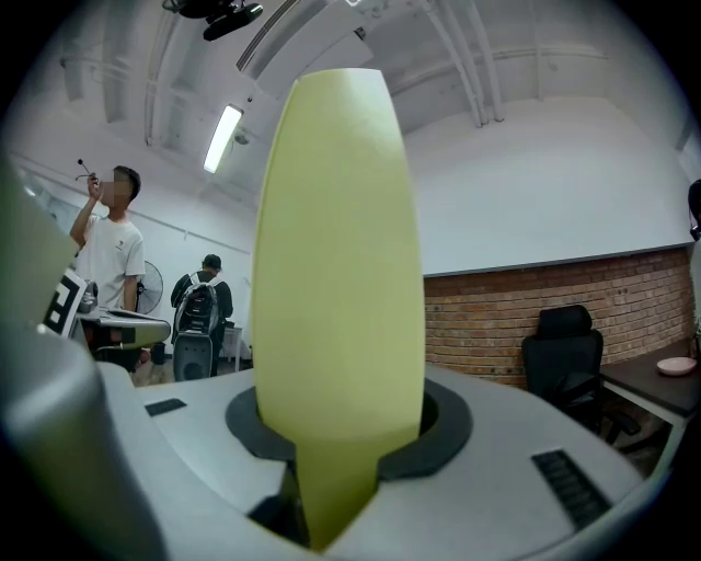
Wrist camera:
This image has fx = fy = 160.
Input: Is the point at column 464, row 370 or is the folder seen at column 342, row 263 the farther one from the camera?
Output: The point at column 464, row 370.
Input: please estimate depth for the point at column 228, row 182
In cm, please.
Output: 226.4 centimeters.
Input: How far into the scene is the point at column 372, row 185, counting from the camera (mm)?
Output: 63 millimeters.
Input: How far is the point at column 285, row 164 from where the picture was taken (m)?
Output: 0.061 meters.
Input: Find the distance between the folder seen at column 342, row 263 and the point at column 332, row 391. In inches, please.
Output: 1.8 inches.
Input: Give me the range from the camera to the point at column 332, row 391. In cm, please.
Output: 5.3 centimeters.
